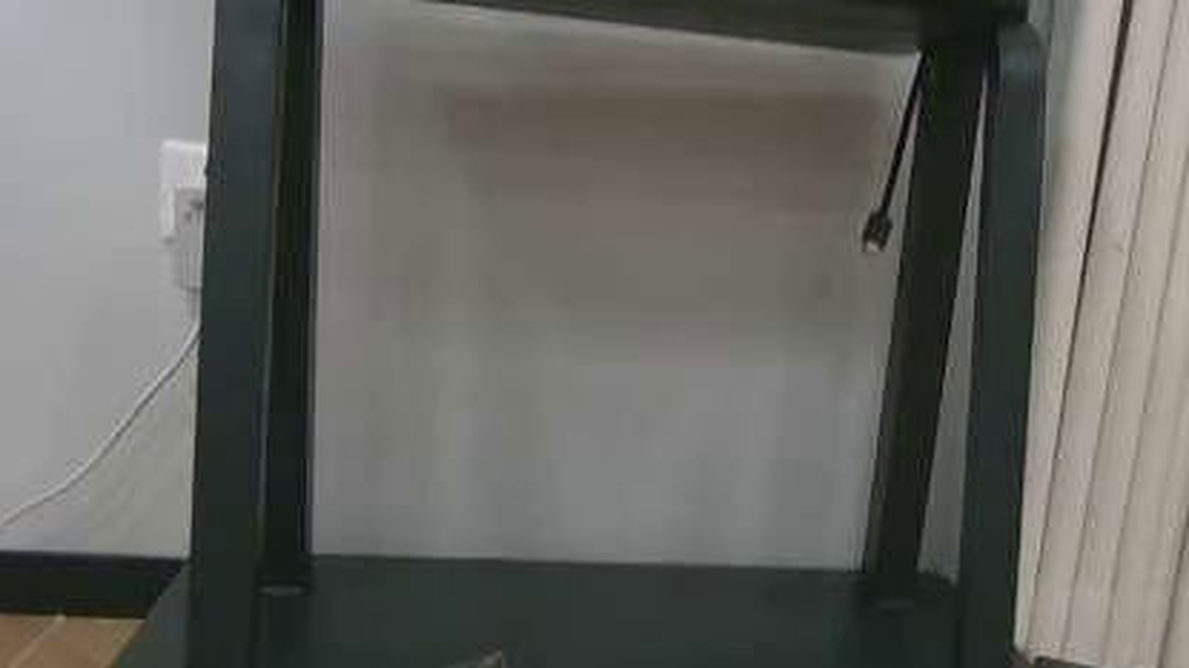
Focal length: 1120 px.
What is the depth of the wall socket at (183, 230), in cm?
93.3
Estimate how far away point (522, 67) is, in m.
0.961
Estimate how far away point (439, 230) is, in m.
0.984
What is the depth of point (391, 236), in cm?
97.9
